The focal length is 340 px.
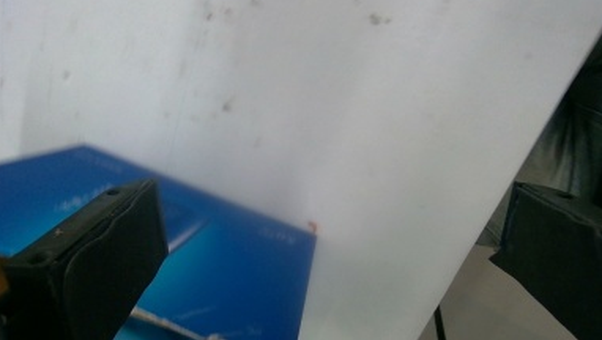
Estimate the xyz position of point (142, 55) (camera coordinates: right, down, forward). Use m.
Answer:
(-0.140, -0.101, 0.302)

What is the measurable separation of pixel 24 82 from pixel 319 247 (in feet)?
1.057

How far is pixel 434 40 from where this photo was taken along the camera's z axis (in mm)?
273

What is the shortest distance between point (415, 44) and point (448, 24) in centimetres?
2.8

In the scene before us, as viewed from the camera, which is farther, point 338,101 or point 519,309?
point 519,309

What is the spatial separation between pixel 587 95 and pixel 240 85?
0.405 metres

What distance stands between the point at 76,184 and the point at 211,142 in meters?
0.113

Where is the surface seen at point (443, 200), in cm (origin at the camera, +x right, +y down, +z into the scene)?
(12.7, 2.8, 30.6)

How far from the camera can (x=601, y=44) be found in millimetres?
385

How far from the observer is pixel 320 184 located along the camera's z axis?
314mm

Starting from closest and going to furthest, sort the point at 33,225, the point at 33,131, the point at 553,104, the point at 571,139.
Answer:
the point at 33,225, the point at 553,104, the point at 33,131, the point at 571,139

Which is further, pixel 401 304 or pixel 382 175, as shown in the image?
pixel 401 304

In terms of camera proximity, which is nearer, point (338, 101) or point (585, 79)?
point (338, 101)

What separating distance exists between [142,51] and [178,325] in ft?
0.780

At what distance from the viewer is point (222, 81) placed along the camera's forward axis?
0.983ft

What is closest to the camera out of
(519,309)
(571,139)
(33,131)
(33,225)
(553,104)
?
(33,225)

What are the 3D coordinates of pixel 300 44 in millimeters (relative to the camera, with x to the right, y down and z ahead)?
(-1, -103, 285)

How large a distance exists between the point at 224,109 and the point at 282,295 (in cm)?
16.9

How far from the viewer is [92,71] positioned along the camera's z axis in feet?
1.022

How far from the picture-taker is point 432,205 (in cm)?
30.8

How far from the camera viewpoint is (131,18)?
0.967 ft

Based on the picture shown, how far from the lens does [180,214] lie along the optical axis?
0.897 feet

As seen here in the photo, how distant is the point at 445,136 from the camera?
29.1cm
